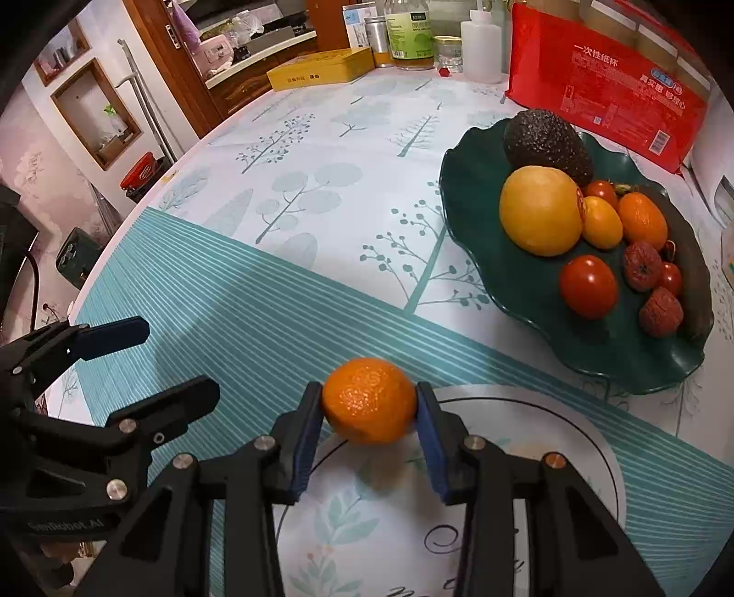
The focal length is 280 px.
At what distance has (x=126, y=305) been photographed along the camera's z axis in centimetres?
20.5

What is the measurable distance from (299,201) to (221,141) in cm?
26.0

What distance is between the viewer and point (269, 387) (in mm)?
146

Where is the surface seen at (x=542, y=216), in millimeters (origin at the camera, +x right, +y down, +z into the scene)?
(88, -50, 115)

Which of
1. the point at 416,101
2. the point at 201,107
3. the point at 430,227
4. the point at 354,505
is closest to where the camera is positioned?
the point at 354,505

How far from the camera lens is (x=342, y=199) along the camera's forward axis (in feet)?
0.649

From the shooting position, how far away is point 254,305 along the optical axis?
0.561 feet

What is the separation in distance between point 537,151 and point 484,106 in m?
0.184

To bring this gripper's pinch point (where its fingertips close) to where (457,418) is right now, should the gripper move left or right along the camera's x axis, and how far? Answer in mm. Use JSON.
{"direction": "right", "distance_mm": 32}

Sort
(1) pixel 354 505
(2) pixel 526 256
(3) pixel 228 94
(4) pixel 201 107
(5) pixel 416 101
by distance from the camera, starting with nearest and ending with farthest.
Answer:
1. (1) pixel 354 505
2. (2) pixel 526 256
3. (5) pixel 416 101
4. (4) pixel 201 107
5. (3) pixel 228 94

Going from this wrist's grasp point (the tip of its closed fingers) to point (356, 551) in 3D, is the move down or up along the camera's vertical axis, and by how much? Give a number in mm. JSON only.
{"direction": "down", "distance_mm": 79}

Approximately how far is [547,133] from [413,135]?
135 millimetres

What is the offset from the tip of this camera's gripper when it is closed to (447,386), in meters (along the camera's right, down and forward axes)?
(0.037, -0.002, 0.001)

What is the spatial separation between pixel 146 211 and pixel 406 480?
0.432m

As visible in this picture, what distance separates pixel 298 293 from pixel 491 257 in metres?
0.114

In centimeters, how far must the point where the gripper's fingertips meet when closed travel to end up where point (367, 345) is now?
2.8

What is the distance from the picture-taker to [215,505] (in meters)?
0.119

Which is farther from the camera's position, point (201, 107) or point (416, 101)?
point (201, 107)

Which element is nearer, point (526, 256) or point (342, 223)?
point (526, 256)

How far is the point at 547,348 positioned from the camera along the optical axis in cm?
12.7

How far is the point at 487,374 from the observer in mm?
129

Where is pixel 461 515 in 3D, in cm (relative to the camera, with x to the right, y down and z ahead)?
(4.4, 9.4, 10.2)

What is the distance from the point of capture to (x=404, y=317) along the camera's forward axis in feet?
0.492

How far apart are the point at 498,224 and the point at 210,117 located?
1.240 m

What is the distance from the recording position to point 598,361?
0.326 ft

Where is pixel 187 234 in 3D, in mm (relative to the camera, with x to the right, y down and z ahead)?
(-176, -79, 224)
